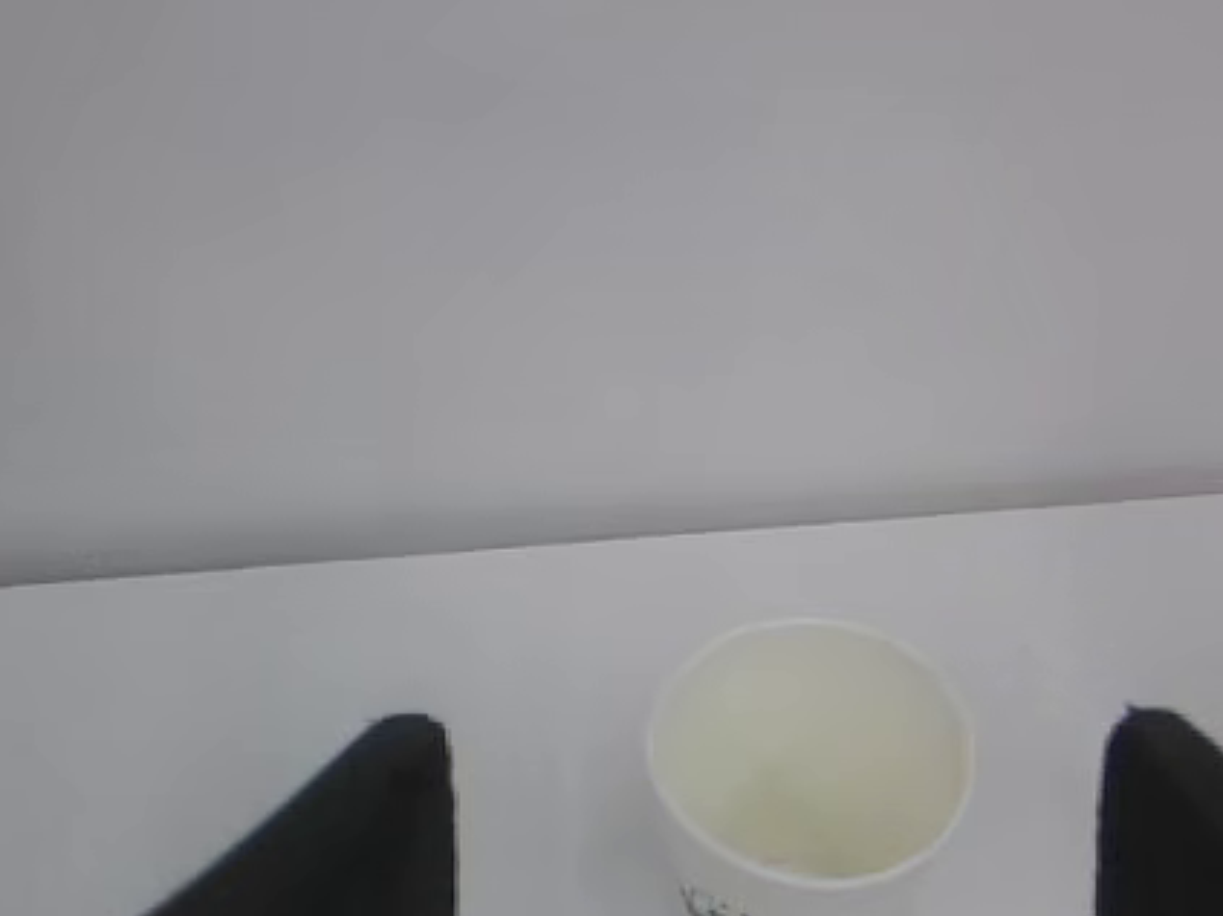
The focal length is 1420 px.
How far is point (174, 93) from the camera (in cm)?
45.9
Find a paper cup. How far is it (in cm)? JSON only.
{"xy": [805, 738], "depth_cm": 43.7}
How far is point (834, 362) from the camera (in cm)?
57.4
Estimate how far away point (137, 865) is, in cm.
48.1
